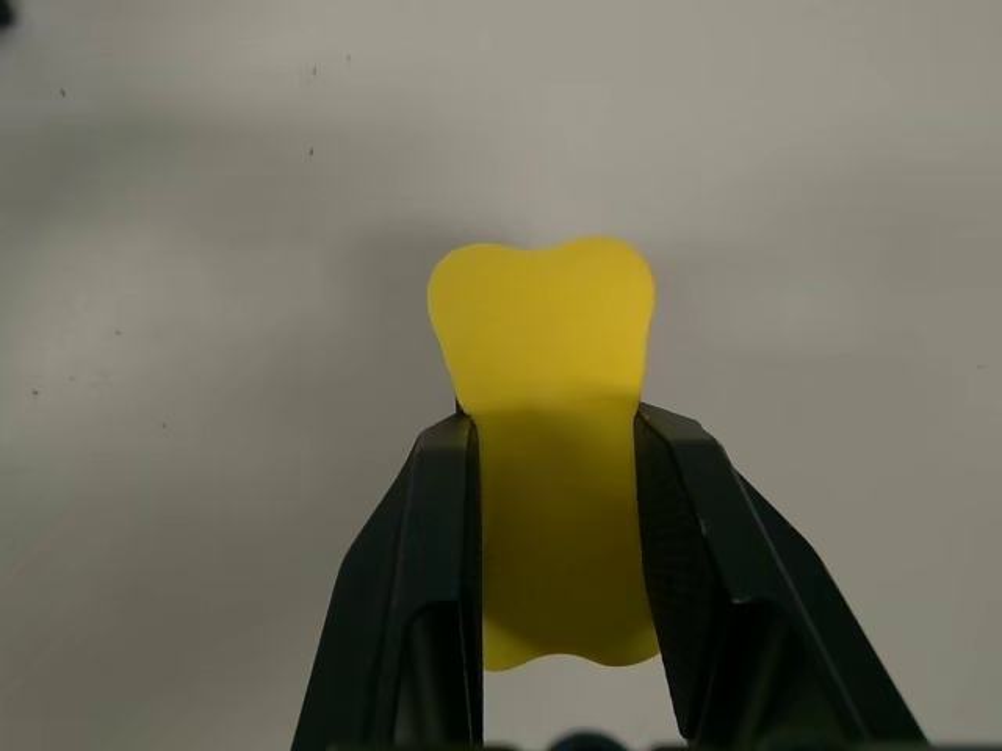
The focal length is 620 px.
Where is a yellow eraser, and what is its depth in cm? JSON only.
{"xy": [548, 452], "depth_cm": 9.2}
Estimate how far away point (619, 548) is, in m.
0.089
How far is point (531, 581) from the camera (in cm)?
8.8
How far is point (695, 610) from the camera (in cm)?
6.8
